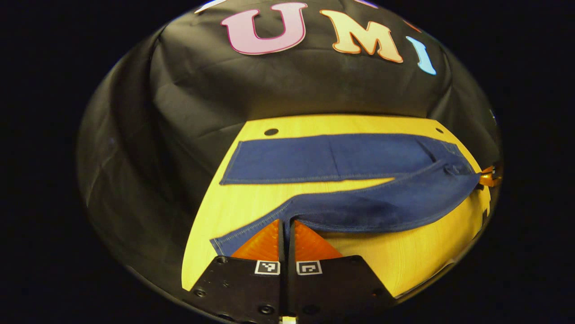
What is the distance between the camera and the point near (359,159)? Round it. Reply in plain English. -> Close to 35 centimeters.
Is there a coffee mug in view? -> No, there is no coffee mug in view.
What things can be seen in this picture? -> Gripper fingers, dark blue fabric, a yellow board, black cloth, colourful letters
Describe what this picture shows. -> A fisheye view shows a gripper with orange fingers near dark blue fabric strips on a yellow board, with black cloth and colourful letters behind.
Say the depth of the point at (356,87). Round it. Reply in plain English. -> Close to 42 centimeters.
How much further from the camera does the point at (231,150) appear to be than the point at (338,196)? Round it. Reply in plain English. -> About 19 centimeters further away.
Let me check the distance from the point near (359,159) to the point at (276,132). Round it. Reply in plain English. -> I'd say 30 centimeters.
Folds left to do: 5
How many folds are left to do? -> There are 5 folds left to do.
